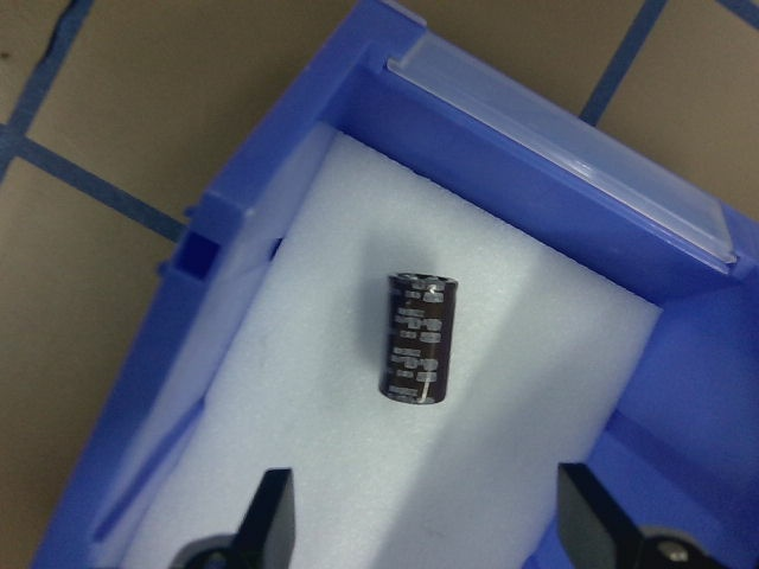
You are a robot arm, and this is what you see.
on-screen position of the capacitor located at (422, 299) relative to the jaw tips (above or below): above
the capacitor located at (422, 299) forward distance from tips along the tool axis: 3 inches
